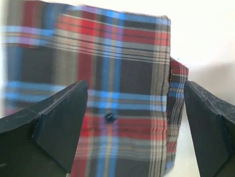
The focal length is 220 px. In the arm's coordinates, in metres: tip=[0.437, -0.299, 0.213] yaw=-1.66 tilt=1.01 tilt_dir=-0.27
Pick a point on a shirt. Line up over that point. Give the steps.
Shirt: pixel (109, 69)
Going straight down, the gripper lands at: (110, 83)
Offset right in the picture ≈ -0.001 m
Offset up in the picture ≈ 0.018 m
Picture right, in the arm's axes = (cos(yaw), sin(yaw)) = (cos(-1.66), sin(-1.66)) = (-0.089, -0.996)
Picture up, in the arm's axes = (-sin(yaw), cos(yaw)) = (0.996, -0.089)
Move = offset right × picture right + offset up × picture up = -0.001 × (-0.089, -0.996) + 0.018 × (0.996, -0.089) = (0.018, -0.001) m
Target = tip + move = (0.437, -0.299) + (0.018, -0.001) = (0.455, -0.300) m
Distance to move = √(0.018² + (-0.001)²) = 0.018 m
Already lined up (within 0.02 m)? 0.018 < 0.02, so yes
